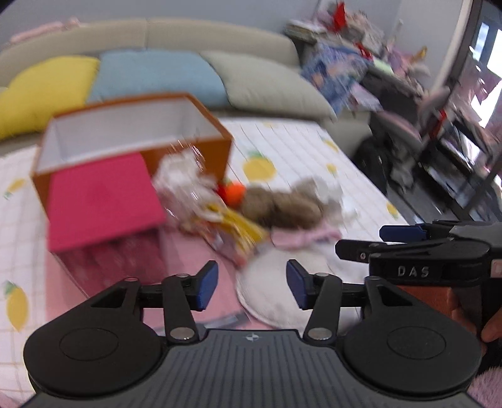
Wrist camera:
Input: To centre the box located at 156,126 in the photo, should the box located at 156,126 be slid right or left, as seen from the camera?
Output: right
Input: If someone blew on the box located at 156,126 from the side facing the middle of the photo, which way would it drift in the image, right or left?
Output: left
